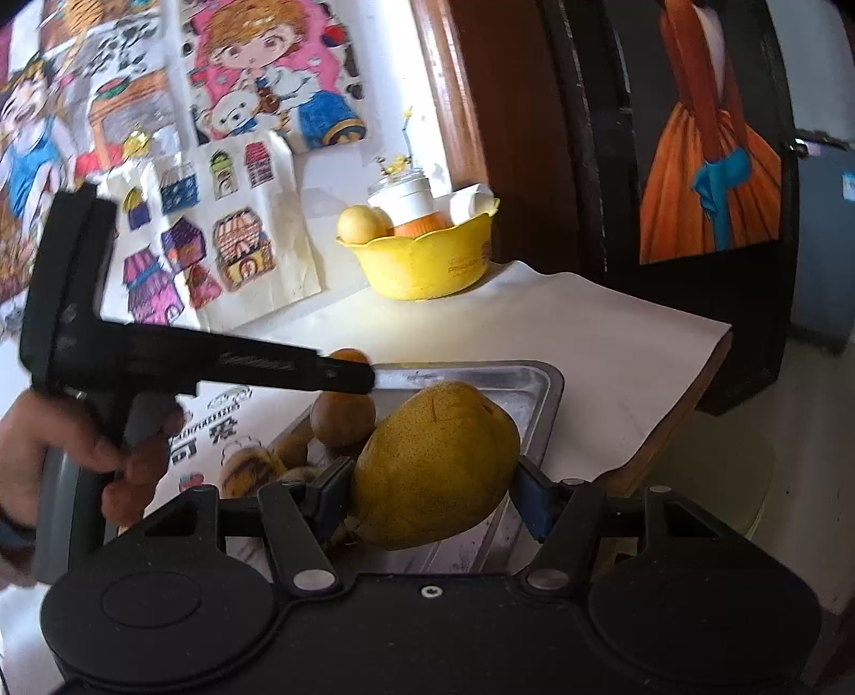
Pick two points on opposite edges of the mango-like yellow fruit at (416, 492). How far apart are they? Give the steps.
Actual size ≈ 5.9 cm
Edge pixels: (377, 545), (488, 399)
Apparent size = √((488 - 377)² + (545 - 399)²) = 183 px
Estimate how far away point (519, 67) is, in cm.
48.0
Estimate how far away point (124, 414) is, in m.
0.142
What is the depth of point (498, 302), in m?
0.459
